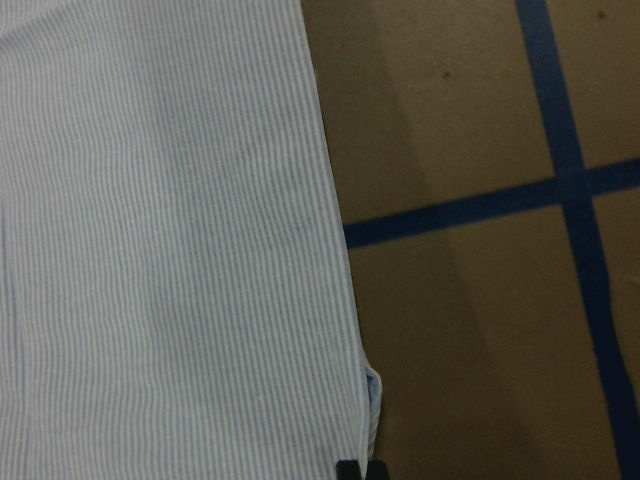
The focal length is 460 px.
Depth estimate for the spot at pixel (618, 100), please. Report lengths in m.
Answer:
0.163 metres
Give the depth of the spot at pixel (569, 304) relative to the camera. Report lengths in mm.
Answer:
168 millimetres
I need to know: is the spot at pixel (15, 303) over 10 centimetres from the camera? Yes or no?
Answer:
Yes
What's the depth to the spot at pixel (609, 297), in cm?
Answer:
16.4 centimetres
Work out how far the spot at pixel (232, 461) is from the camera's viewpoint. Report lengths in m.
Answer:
0.197 metres
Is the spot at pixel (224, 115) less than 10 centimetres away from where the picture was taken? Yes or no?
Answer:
No
